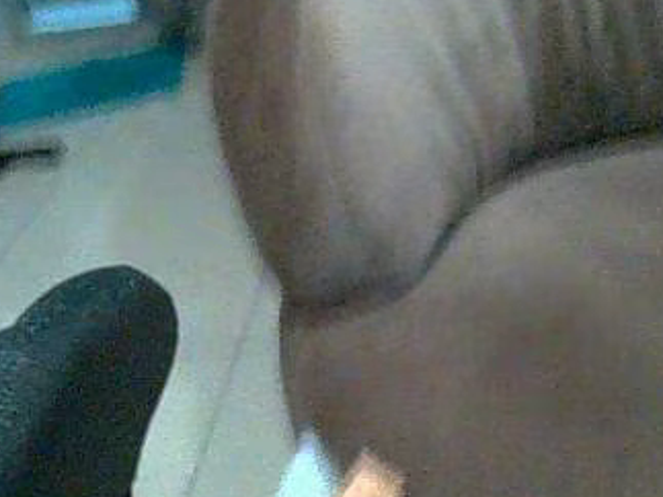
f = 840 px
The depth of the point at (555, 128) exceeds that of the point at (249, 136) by 0.20m.
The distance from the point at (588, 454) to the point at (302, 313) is 0.29m.
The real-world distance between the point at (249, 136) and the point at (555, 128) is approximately 0.35m.
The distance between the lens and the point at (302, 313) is 0.72m.
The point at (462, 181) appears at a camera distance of 0.77m.
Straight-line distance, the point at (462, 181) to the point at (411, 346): 0.20m.
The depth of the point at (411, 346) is 0.64m.
